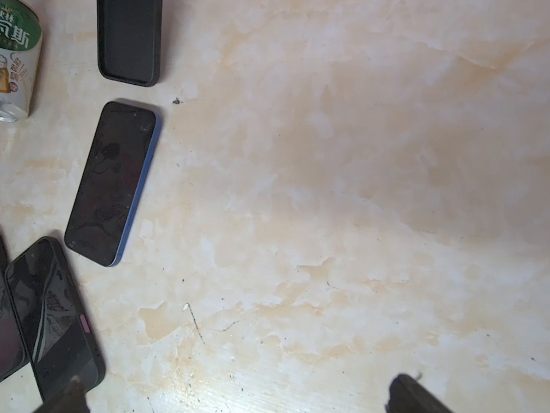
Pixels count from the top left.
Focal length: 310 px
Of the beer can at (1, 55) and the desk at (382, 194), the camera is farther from the beer can.
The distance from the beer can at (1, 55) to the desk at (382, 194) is 38.7 cm.
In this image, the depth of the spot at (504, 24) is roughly 24.3 cm.
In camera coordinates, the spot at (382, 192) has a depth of 24.3 cm.
